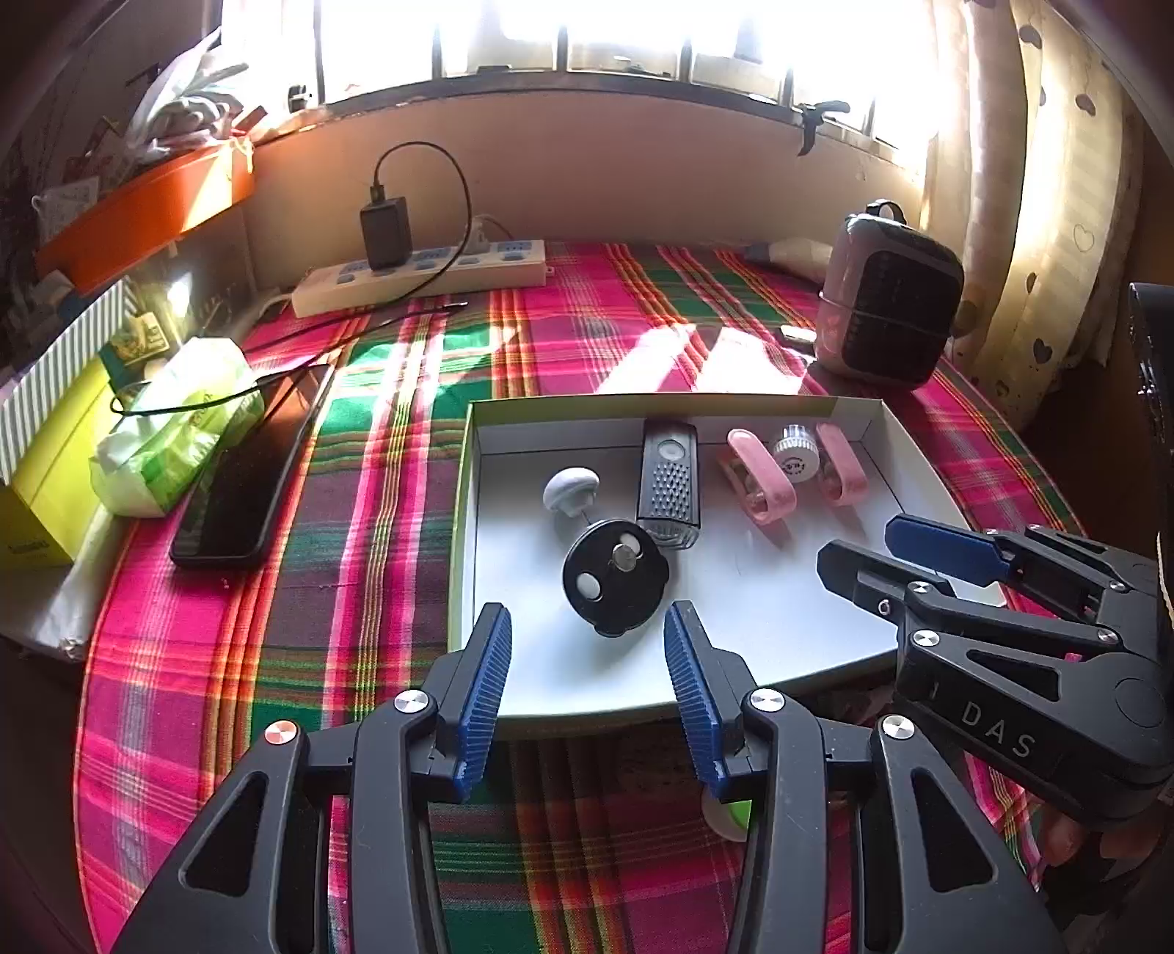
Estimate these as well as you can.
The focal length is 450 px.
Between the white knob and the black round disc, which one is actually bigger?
the black round disc
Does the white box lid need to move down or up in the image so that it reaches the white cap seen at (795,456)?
up
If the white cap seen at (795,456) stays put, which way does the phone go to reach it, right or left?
right
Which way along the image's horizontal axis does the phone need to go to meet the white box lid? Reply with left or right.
right
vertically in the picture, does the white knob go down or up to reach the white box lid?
down
